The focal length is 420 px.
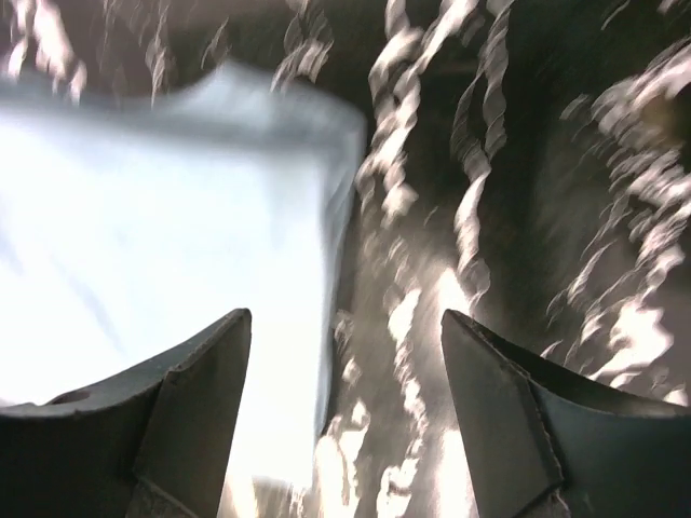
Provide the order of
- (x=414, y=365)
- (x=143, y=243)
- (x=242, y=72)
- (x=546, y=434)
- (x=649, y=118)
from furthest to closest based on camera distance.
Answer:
(x=414, y=365) > (x=143, y=243) > (x=242, y=72) > (x=649, y=118) > (x=546, y=434)

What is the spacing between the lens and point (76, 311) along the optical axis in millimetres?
267

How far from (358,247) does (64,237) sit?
0.174m

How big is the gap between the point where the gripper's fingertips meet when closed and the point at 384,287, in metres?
0.098

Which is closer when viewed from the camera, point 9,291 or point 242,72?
point 242,72

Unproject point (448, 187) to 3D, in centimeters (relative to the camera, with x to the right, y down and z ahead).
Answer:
(5.0, -3.9, 21.6)

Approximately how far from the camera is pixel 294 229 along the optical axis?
0.229 m

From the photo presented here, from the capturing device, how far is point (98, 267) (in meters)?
0.250

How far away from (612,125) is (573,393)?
6.44 inches

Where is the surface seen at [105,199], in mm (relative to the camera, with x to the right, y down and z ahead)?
(-139, -37, 238)

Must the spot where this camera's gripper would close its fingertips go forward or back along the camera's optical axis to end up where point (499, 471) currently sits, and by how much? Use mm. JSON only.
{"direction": "back", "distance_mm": 55}

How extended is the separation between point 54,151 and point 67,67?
4.8cm

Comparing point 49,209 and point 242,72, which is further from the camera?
point 49,209

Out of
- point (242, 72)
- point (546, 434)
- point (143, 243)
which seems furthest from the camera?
point (143, 243)

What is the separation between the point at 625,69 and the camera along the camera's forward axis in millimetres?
181

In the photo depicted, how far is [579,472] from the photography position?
0.062 meters

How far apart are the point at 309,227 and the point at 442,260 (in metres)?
0.075

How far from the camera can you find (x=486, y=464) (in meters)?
0.103

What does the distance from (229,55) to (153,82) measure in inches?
1.89

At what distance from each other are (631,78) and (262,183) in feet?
0.590

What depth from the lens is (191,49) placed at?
0.712 ft

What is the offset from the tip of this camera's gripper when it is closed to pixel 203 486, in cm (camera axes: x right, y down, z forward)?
(-3.3, 3.4, -4.8)

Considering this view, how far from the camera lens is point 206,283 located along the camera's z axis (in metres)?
0.236

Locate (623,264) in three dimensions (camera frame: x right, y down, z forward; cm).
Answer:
(13.8, 0.1, 21.1)

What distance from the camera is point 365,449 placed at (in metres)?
0.294

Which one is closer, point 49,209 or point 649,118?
point 649,118

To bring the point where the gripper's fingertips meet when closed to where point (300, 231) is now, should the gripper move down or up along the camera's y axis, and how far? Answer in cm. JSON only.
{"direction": "up", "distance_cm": 3.7}
